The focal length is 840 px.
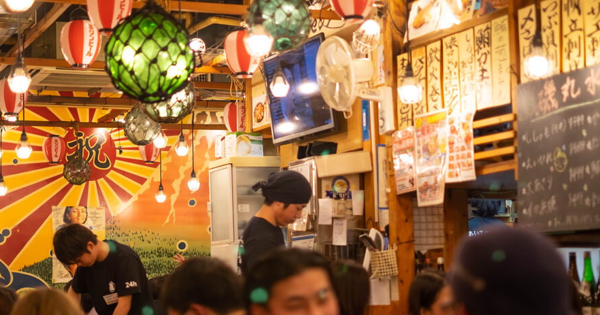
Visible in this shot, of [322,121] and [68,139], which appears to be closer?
[322,121]

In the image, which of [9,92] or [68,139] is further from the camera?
[68,139]

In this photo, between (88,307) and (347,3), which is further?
(88,307)

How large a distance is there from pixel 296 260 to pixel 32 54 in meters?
9.83

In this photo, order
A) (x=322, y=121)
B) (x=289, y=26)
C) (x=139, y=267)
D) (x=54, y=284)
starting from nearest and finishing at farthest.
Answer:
(x=289, y=26), (x=139, y=267), (x=322, y=121), (x=54, y=284)

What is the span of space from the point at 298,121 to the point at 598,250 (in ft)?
11.6

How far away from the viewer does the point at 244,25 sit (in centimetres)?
544

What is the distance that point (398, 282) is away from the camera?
6636 millimetres

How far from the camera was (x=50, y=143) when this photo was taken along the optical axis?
13.0 m

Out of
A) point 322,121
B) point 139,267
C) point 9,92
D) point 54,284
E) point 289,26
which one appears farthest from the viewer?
point 54,284

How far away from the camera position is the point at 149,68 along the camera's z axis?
372 cm

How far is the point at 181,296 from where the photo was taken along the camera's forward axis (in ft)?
9.55

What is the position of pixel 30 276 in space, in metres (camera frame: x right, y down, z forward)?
(-4.55, 2.01, 13.88)

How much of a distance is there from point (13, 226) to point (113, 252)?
9043 mm

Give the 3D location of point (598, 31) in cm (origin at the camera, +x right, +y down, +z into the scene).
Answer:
(169, -71, 485)

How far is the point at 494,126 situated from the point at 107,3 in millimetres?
2833

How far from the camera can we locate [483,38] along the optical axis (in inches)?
228

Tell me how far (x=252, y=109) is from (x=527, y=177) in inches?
195

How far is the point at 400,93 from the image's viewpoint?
5638 mm

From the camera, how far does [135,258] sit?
5.69 meters

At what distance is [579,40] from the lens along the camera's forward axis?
4.98 meters

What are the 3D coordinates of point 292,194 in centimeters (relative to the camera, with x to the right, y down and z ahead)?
(-5, 23, 526)

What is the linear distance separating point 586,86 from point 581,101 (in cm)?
10
